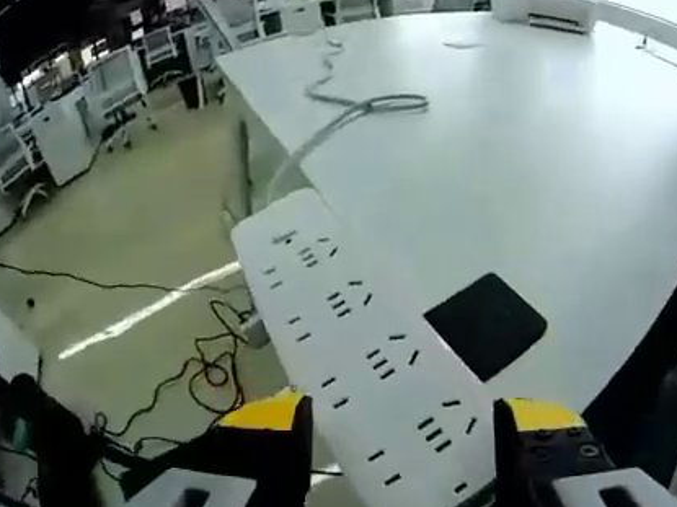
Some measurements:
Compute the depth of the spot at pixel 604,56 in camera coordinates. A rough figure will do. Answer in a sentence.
It's roughly 58 centimeters from the lens.
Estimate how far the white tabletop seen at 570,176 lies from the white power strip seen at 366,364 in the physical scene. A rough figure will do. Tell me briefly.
Best guess: 24 centimeters.
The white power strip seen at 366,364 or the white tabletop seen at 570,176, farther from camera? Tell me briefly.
Looks like the white tabletop.
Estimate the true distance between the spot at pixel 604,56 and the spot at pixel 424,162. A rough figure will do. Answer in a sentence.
It comes to 80 centimeters.
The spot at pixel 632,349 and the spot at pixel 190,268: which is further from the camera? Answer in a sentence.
That would be the spot at pixel 190,268.
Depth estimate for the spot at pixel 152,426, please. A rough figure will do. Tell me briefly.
Somewhere near 88 centimeters.
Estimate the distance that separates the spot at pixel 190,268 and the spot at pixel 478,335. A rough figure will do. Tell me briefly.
Looks like 139 centimeters.
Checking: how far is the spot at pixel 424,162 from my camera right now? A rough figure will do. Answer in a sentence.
It's roughly 29 centimeters from the lens.
